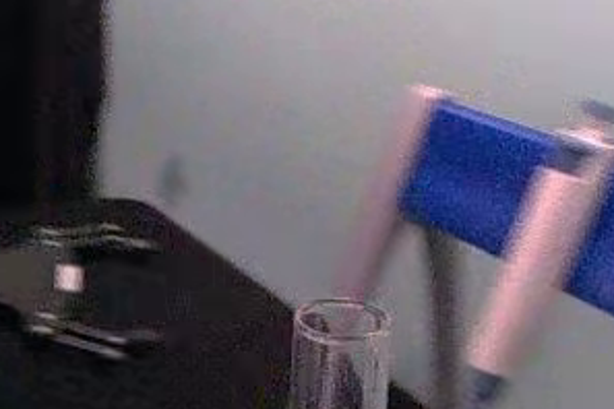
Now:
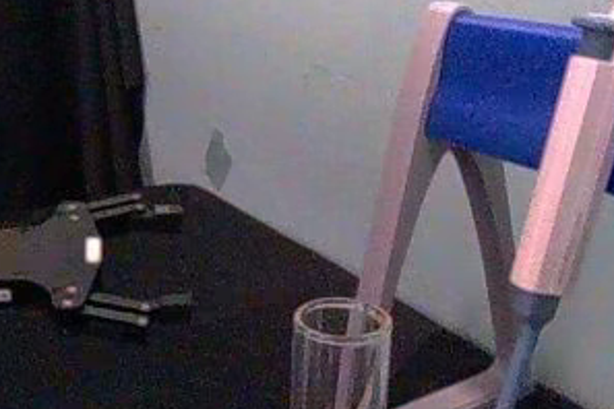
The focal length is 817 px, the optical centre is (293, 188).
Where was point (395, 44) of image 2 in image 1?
[368, 105]
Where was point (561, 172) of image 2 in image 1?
[523, 266]
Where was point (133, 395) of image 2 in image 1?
out of view
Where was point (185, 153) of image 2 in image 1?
[139, 171]
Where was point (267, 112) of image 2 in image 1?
[233, 147]
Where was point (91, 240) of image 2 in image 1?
[68, 268]
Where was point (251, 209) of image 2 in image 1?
[205, 236]
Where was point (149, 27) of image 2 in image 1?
[120, 46]
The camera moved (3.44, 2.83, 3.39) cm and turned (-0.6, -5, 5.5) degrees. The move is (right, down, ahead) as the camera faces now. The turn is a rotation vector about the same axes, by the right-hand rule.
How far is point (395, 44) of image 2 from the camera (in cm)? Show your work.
In image 1: (368, 105)
Lens distortion: small
Corrected for the turn = (368, 105) rotated by (0.6, 5, -5.5) degrees = (432, 85)
Shift in y = 85 - 44 = 41 px
Pixels from centre = 85 - 188 = -103 px
Depth = (focal length * move down - pixels from centre * move ahead) / shift = (817 * 2.83 - (-103) * 3.39) / 41 = (2312.11 - (-349.17)) / 41 = 2661.28 / 41 = 64.9 cm
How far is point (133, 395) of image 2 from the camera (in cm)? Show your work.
In image 1: out of view, so can't triangulate
Estimated depth ≈ 57.7 cm
